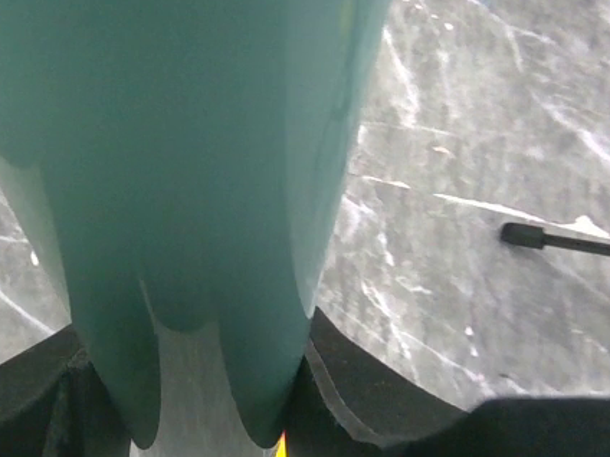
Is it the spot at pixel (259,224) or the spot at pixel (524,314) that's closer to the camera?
spot at pixel (259,224)
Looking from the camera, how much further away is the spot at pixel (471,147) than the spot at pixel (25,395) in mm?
281
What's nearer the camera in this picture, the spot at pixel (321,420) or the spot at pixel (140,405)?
spot at pixel (321,420)
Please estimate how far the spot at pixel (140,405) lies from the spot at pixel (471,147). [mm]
297
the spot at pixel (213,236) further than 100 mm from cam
No
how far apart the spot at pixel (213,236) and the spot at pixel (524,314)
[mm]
313
